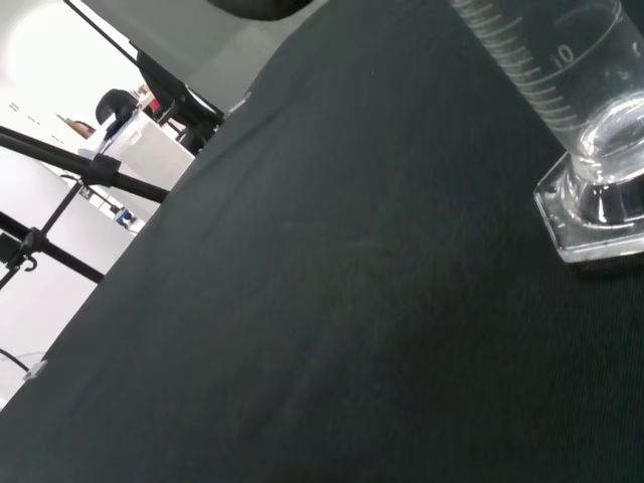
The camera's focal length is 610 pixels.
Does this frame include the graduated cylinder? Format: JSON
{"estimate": true}
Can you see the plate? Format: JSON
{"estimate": false}
